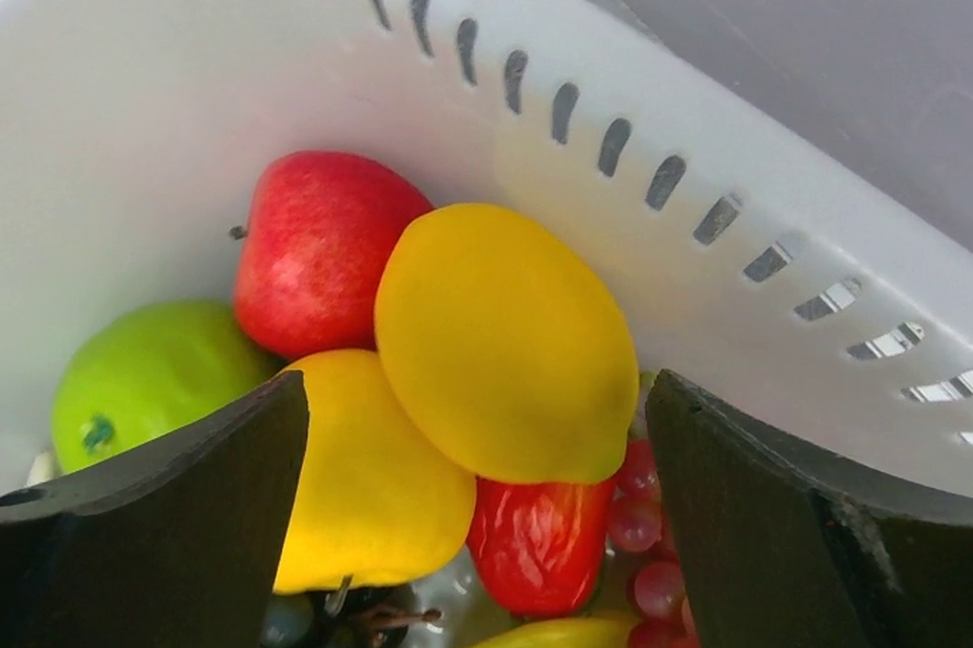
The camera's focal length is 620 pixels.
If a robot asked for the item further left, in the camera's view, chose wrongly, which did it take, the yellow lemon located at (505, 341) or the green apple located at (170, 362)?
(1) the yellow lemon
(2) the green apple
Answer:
(1)
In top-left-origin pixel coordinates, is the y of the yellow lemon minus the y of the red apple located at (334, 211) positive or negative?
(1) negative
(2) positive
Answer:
(2)
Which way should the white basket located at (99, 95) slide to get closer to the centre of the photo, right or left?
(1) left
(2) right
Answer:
(2)
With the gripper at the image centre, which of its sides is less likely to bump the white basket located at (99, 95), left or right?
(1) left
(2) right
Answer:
(2)
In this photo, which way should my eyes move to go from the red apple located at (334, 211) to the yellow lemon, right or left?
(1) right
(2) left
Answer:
(1)
